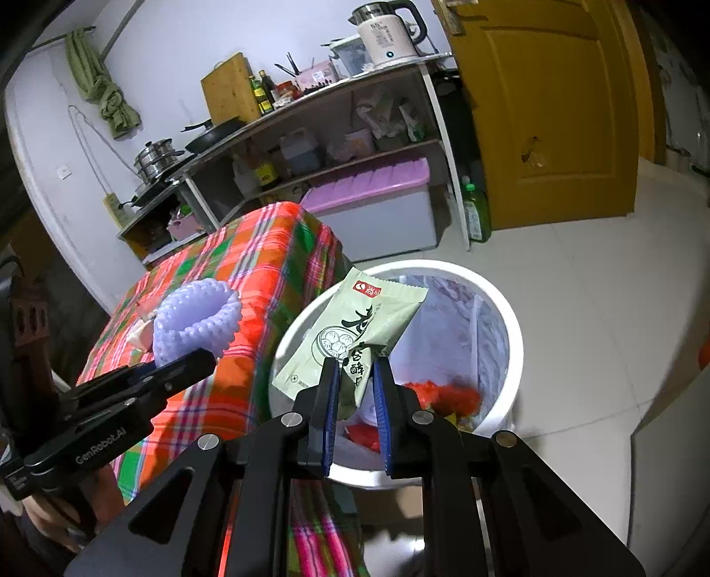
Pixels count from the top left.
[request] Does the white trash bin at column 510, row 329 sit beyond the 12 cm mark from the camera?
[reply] Yes.
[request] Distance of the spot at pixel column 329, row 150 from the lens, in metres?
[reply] Roughly 1.090 m from the viewpoint.
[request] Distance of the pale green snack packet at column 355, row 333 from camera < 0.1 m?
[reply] No.
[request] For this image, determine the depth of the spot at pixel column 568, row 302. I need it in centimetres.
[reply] 66.7 cm.
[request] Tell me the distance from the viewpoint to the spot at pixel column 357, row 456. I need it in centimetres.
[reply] Close to 22.6 cm.
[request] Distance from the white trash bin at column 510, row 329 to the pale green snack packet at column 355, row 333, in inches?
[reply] Just about 5.7 in.
